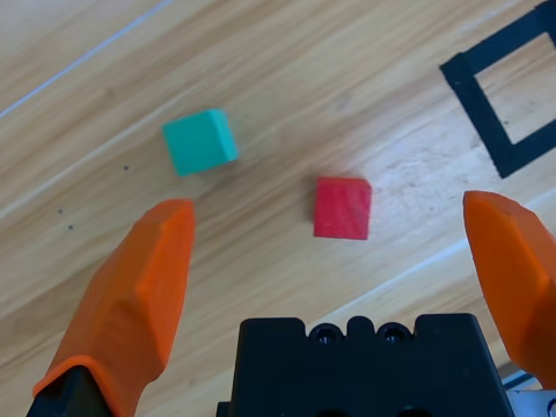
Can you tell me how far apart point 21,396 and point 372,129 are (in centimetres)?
38.8

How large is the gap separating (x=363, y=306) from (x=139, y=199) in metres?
0.205

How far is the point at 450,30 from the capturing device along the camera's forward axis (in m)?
0.334

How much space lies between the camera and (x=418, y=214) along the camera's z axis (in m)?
0.363

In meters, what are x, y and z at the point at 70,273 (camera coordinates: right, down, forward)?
(-0.177, 0.056, 0.400)

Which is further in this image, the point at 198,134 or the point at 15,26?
the point at 15,26

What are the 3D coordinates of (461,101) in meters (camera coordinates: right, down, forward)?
(0.143, -0.083, 0.343)

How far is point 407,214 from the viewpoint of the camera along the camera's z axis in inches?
14.31

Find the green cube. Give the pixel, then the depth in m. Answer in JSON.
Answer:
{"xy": [199, 141], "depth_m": 0.327}

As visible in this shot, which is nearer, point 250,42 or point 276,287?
point 250,42

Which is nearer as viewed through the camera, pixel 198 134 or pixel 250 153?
pixel 198 134

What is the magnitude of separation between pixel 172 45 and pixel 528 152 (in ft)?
0.960

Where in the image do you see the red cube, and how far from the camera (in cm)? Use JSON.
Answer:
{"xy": [343, 207], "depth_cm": 32.9}

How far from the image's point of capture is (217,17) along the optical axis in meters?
0.349

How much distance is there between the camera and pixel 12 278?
0.405m

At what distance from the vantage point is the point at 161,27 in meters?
0.354

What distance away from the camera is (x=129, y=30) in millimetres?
357

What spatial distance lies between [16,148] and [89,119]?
0.223 feet

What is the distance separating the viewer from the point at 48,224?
393mm
